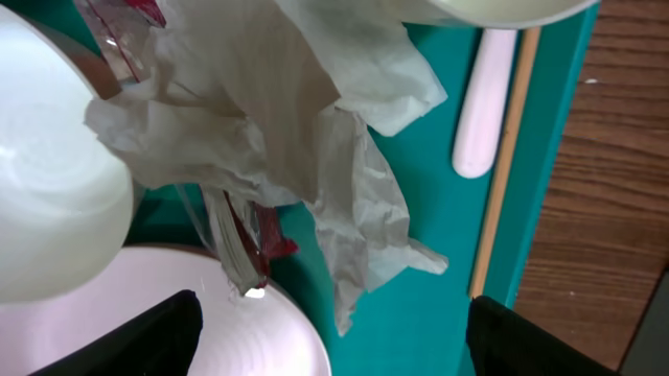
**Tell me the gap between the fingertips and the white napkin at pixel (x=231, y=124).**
64 millimetres, roughly.

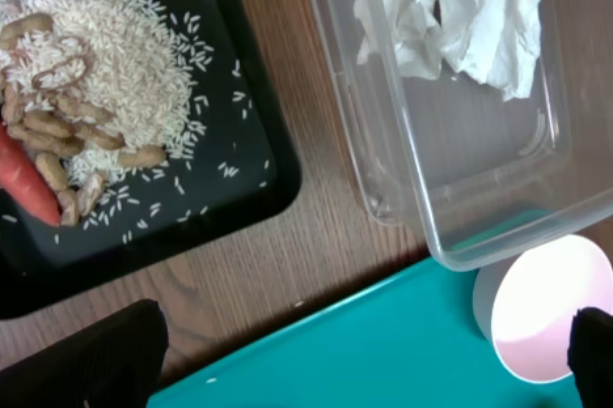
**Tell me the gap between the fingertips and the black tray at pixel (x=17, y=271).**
258 millimetres, roughly.

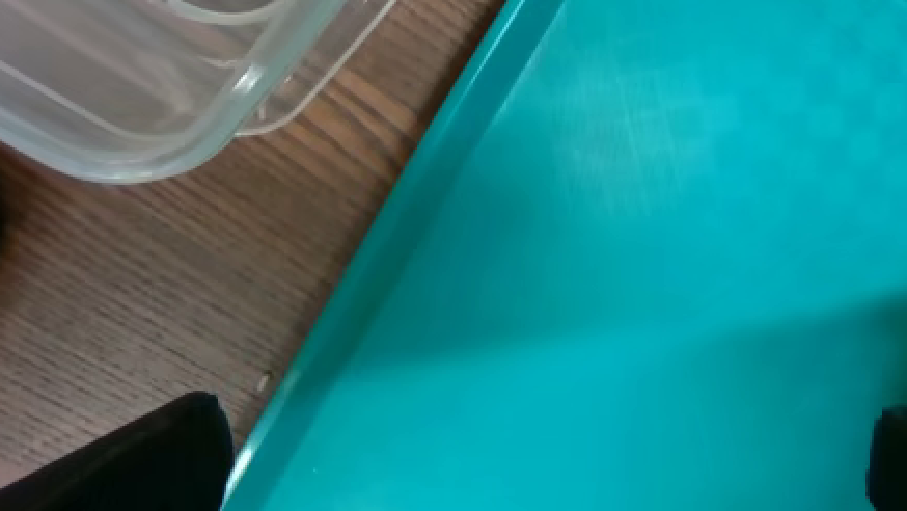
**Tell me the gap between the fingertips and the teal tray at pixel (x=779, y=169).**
166 millimetres, roughly.

